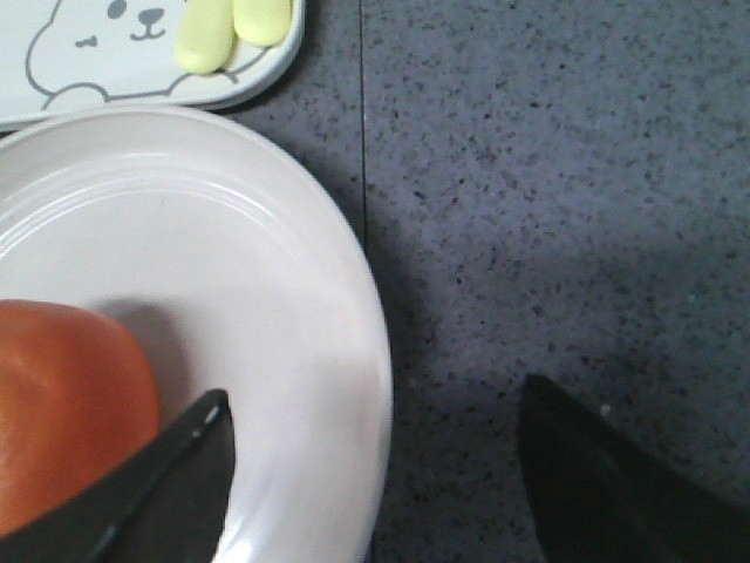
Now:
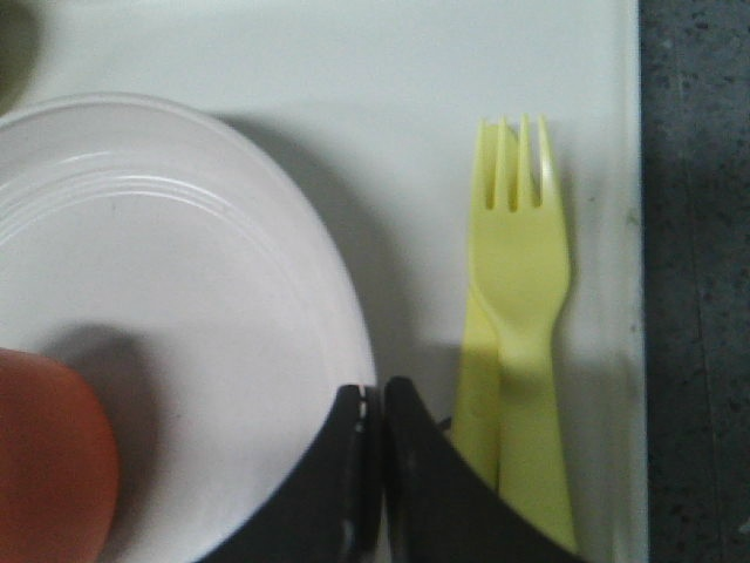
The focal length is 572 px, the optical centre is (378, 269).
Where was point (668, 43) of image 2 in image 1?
out of view
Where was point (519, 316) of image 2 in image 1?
out of view
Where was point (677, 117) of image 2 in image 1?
out of view
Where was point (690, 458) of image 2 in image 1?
out of view
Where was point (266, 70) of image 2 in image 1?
out of view
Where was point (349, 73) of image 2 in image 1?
out of view
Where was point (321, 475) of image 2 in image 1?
on the gripper
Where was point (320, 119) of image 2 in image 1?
out of view
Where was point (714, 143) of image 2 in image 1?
out of view
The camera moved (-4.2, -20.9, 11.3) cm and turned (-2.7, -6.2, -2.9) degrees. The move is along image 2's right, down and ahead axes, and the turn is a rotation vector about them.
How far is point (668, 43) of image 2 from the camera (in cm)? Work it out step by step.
Match in image 1: out of view, so can't triangulate
Depth ~ 15.1 cm
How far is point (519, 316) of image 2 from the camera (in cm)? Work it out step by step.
Match in image 1: out of view, so can't triangulate
Depth ~ 12.5 cm
